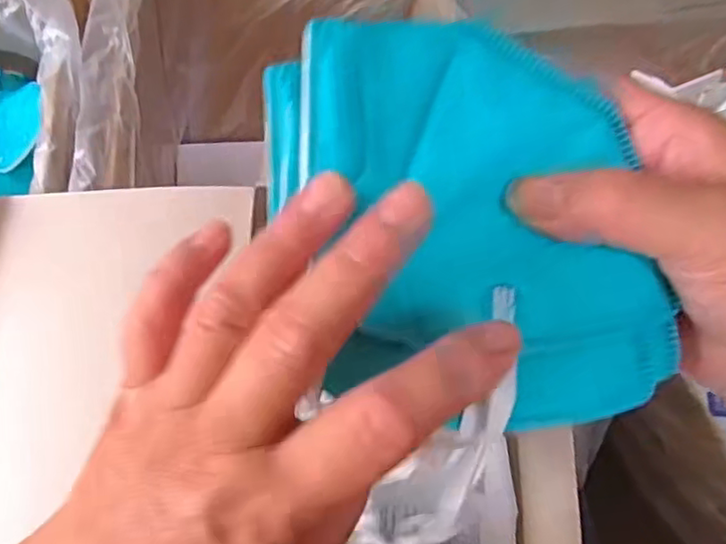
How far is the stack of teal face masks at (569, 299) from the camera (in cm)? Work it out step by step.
Edges: (267, 164), (637, 164)
Physical span ≈ 12.2 cm
Apparent span = 637 − 267 = 370 px
Focal length ≈ 630 px
Depth = focal length × physical span / apparent span = 630 × 12.2 / 370 = 20.8 cm
